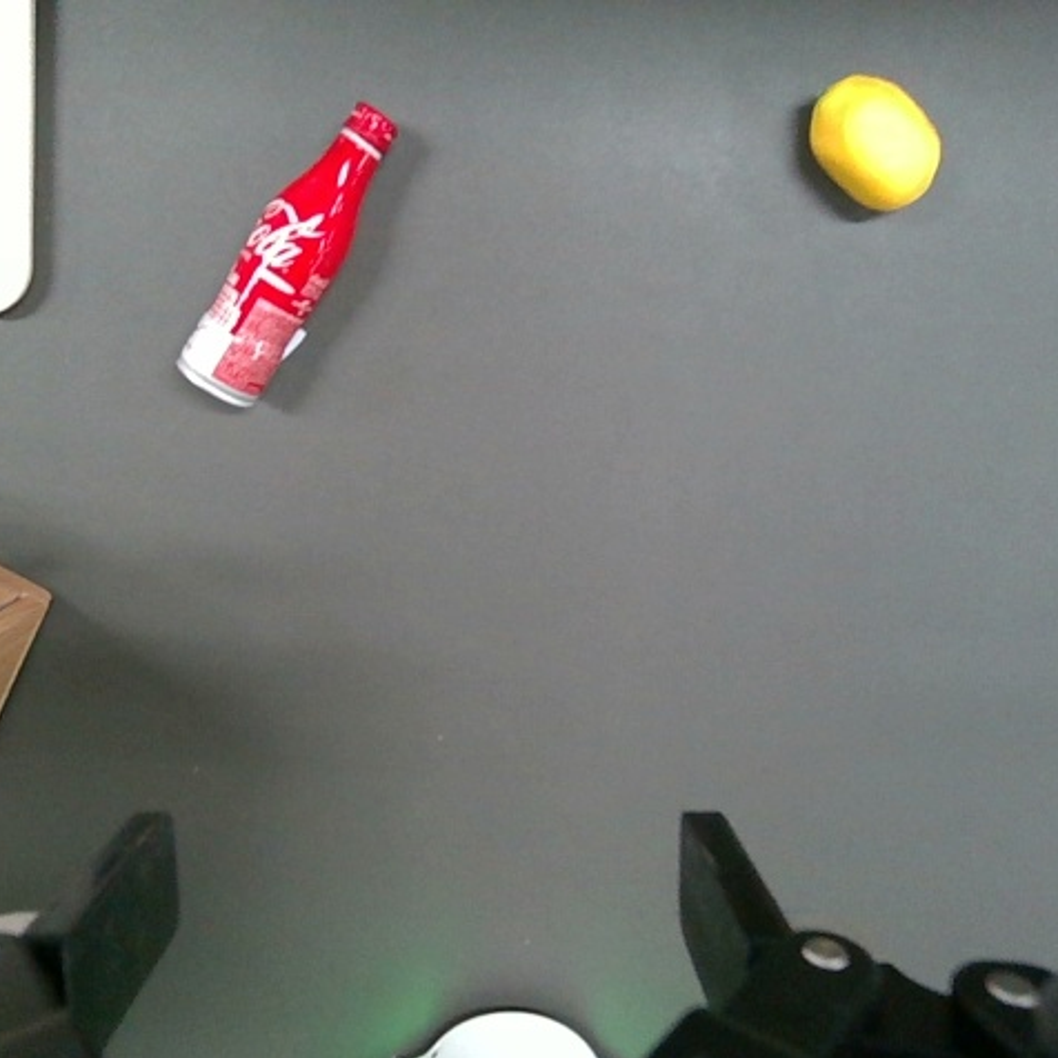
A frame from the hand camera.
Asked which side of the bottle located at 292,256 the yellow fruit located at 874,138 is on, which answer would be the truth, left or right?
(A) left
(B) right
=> (B)
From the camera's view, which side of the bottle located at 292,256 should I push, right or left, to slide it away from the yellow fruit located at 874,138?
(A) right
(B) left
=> (A)
